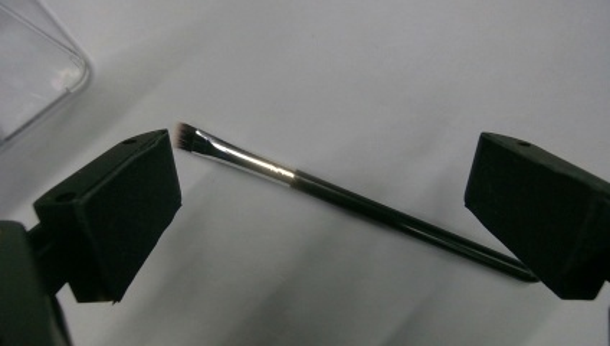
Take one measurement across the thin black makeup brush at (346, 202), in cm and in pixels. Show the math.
True size ≈ 15.3 cm
Edge pixels: (177, 133), (536, 281)
Size in the image = √((536 − 177)² + (281 − 133)²) = 388 px
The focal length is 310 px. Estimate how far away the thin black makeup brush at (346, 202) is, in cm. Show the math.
Distance from the camera = focal length × true size / size in the image = 310 × 15.3 / 388 = 12.2 cm
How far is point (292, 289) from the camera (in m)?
0.12
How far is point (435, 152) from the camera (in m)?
0.13
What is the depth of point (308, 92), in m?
0.13
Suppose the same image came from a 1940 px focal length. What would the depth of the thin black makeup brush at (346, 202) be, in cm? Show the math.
Distance from the camera = focal length × true size / size in the image = 1940 × 15.3 / 388 = 76.5 cm
